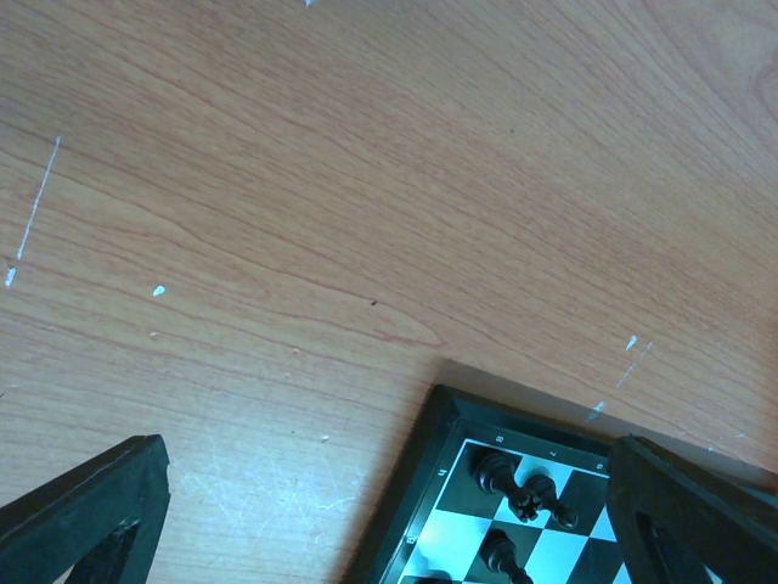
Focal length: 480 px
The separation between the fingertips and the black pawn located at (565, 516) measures 137 millimetres.
